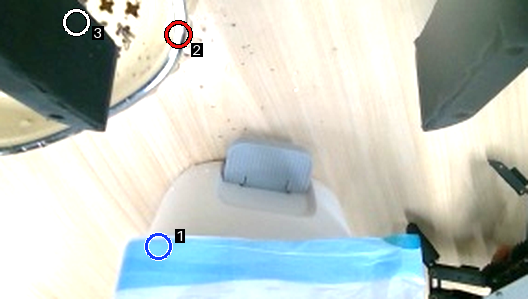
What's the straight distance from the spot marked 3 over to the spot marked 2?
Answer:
The segment joining the spot marked 3 and the spot marked 2 has a length of 81 millimetres.
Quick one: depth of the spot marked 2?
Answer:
The spot marked 2 has a depth from the camera of 167 millimetres.
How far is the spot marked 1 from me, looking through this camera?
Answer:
The distance from the camera to the spot marked 1 is 163 millimetres.
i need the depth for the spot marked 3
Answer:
The spot marked 3 appears at a camera distance of 88 millimetres.
